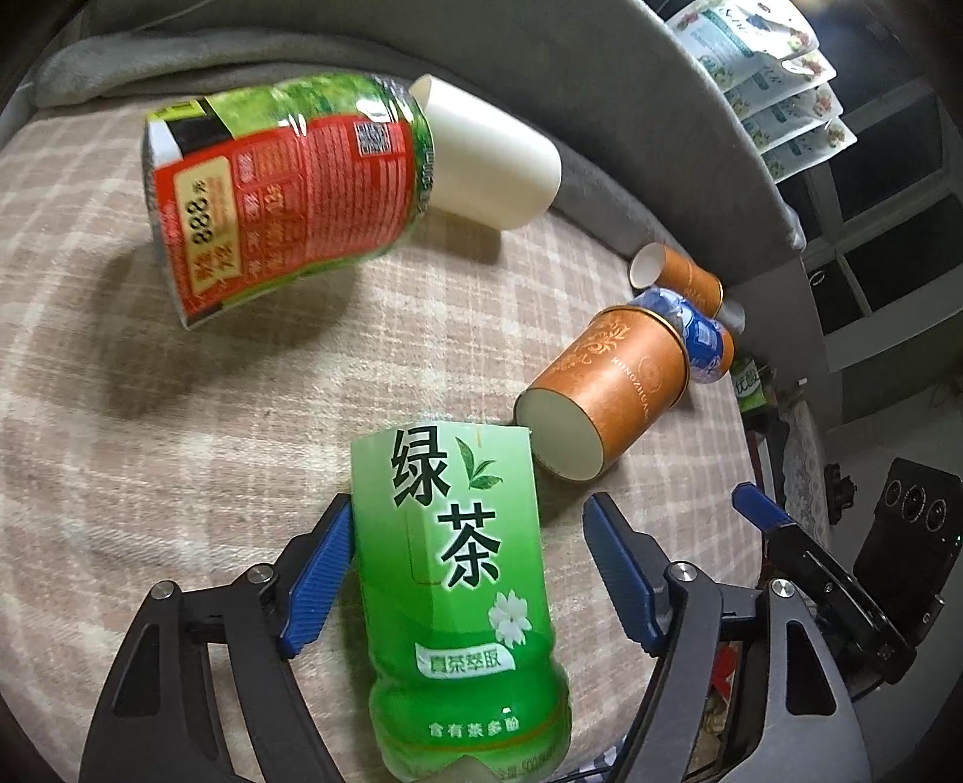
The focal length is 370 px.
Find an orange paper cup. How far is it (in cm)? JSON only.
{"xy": [623, 373], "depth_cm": 15.8}
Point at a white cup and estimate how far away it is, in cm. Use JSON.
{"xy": [496, 170], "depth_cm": 16.5}
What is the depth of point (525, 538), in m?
0.098
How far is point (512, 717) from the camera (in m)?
0.068
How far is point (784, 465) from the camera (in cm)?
86.4
